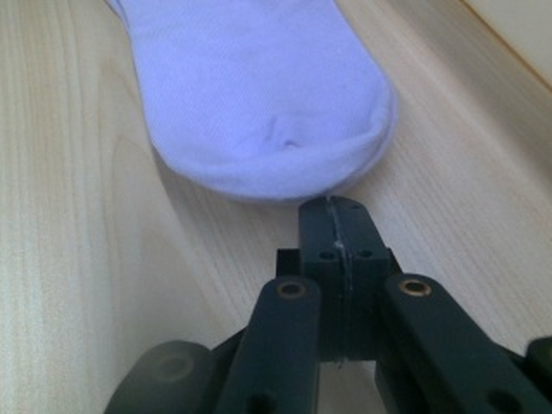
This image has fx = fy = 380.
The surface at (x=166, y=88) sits 5.4 in from the camera.
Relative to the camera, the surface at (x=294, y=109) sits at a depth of 4.8 in.
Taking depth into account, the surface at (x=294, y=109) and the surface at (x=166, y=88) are 1.9 in apart.
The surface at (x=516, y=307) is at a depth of 3.9 in.
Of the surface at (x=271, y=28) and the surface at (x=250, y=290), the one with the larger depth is the surface at (x=271, y=28).
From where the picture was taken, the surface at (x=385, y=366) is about 2.7 in away.
